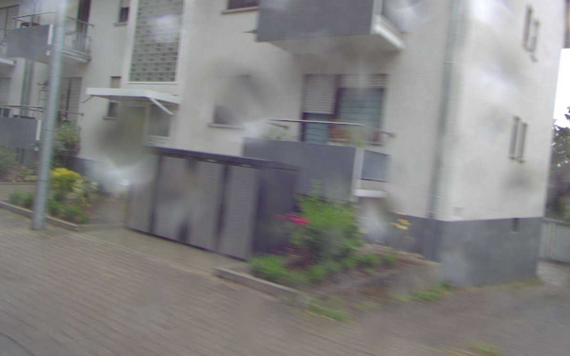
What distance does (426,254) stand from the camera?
8291 mm

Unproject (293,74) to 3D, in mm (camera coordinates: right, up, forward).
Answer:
(198, 2242, 10537)

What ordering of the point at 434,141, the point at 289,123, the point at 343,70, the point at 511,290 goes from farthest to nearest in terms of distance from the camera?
the point at 511,290 > the point at 289,123 > the point at 343,70 > the point at 434,141

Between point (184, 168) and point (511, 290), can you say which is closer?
point (184, 168)

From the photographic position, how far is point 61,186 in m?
8.98

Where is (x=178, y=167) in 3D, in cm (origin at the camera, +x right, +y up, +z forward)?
(-160, 15, 725)

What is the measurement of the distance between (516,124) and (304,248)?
823 centimetres

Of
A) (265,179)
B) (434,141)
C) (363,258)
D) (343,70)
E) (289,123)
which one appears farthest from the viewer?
(289,123)

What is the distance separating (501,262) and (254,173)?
8533 mm

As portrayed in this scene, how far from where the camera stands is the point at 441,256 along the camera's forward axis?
821cm

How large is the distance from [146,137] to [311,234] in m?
7.78

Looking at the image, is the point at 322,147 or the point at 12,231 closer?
the point at 12,231

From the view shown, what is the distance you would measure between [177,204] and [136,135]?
644cm

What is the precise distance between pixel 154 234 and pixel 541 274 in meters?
16.6

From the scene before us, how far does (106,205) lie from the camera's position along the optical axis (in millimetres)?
9181

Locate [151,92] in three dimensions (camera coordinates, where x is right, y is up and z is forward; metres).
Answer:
(-3.49, 2.18, 12.63)

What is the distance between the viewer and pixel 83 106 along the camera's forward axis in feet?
51.9

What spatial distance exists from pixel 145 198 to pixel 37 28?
10.4m

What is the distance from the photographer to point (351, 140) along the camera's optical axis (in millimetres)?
8412

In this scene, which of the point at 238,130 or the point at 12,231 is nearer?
the point at 12,231

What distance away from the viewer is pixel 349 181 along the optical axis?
7990 millimetres

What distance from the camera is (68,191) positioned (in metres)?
9.10

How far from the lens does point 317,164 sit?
27.6ft
